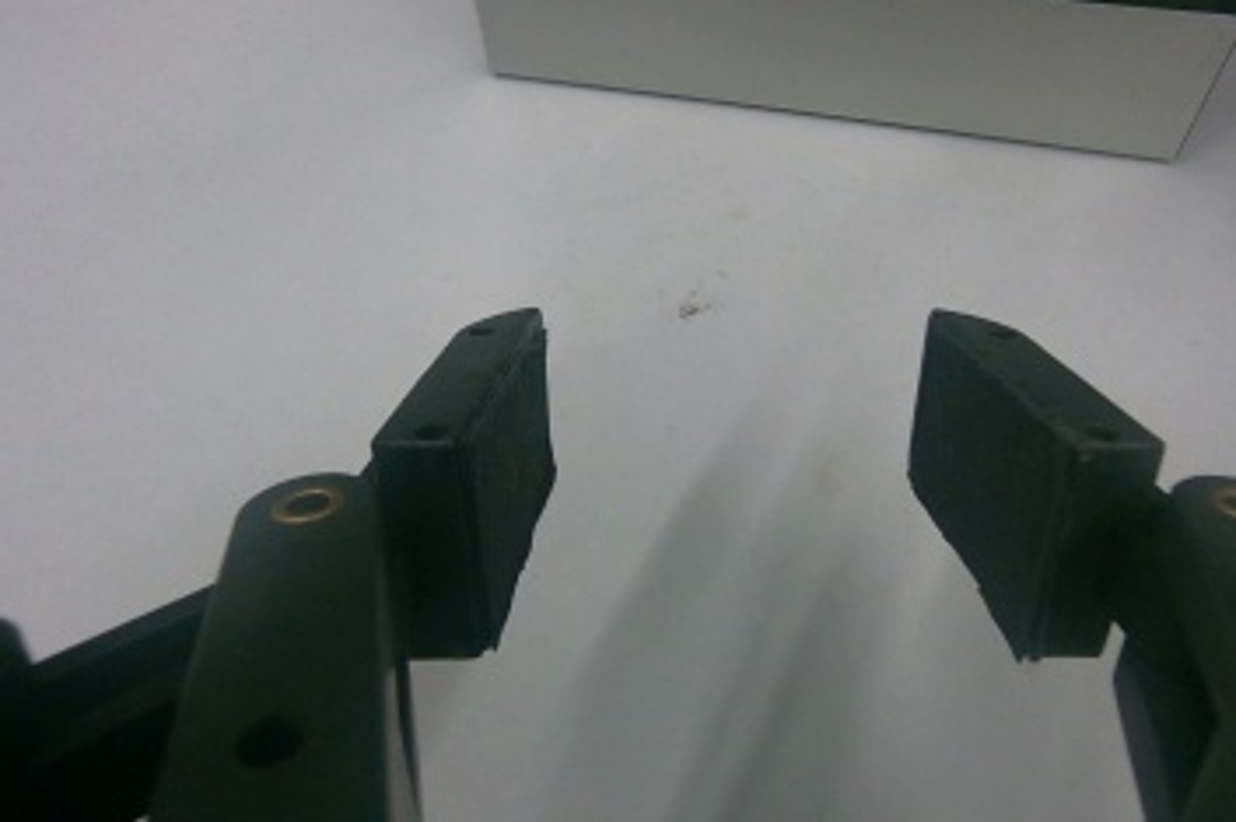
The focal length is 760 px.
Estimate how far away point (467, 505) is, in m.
0.071
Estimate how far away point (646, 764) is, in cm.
11.3
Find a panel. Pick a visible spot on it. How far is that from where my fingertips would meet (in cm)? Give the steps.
Where the fingertips would meet: pixel (720, 369), depth ≈ 10.8 cm
Panel: pixel (856, 54), depth ≈ 16.4 cm
Forward = object depth − fingertip depth = 16.4 − 10.8 = 5.6 cm
Right of the fingertips ≈ 3.2 cm
Down from the fingertips ≈ -7.1 cm
Total distance = √(forward² + right² + down²) = √(5.6² + 3.2² + (-7.1)²) = 9.6 cm
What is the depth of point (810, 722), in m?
0.113
